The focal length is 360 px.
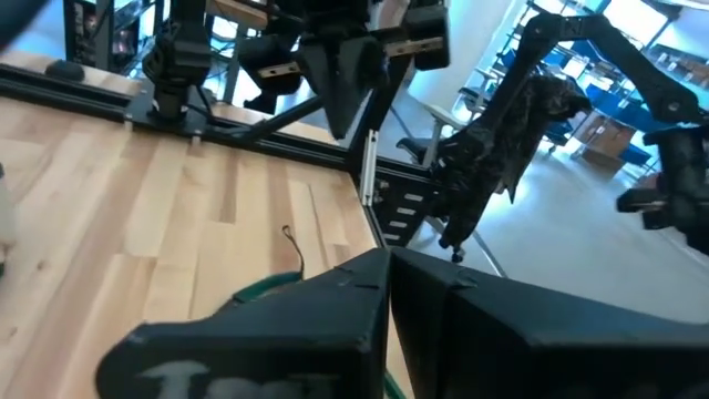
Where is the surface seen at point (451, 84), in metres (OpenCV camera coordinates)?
(1.134, -1.415, 4.292)

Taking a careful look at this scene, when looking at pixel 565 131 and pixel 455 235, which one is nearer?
pixel 455 235

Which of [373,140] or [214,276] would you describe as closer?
[214,276]

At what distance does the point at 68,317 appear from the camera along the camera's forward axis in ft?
1.101

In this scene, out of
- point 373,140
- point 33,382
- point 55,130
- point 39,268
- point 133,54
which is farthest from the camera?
point 133,54

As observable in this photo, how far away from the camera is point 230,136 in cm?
66.5

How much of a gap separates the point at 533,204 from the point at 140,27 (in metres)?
3.541

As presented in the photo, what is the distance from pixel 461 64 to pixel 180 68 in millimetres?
4161

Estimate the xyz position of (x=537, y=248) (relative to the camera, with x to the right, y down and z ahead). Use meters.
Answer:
(1.391, 0.353, 2.744)

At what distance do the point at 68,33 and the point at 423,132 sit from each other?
2766mm

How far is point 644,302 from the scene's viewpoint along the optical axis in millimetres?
2716

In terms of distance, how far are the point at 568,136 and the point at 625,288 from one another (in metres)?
2.707

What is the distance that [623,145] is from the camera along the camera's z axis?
4879mm

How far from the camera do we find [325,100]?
0.943 feet

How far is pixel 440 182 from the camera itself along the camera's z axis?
85.3 centimetres

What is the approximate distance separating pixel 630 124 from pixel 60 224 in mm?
6014

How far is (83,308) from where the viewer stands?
34.6cm

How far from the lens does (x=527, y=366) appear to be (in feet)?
0.139

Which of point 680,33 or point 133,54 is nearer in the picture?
point 133,54

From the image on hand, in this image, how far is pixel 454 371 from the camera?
0.062m

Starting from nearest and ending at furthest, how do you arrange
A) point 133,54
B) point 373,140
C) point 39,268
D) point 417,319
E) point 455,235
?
point 417,319
point 39,268
point 373,140
point 455,235
point 133,54

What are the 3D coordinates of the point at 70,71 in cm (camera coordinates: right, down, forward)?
(-51.6, -23.7, 63.9)

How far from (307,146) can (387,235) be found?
0.990 feet
